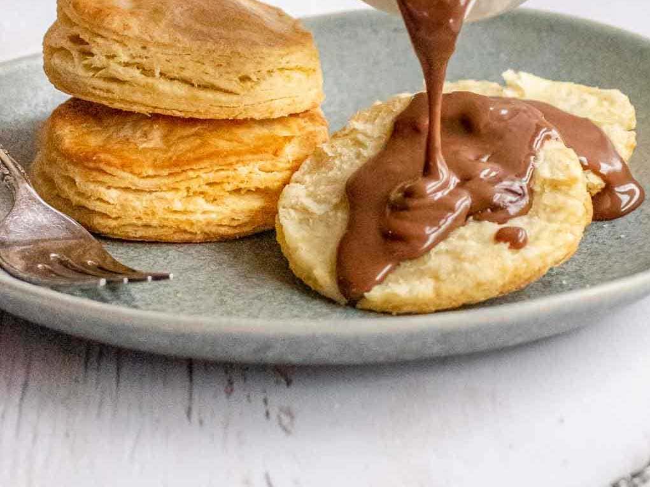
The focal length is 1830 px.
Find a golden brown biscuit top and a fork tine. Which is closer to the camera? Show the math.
Golden brown biscuit top: at (167, 139), depth ≈ 43.5 cm
Fork tine: at (127, 270), depth ≈ 39.5 cm
Depths: 39.5 < 43.5
Answer: fork tine
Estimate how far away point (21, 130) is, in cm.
47.7
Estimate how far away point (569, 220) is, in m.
0.406
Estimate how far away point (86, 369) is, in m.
0.394
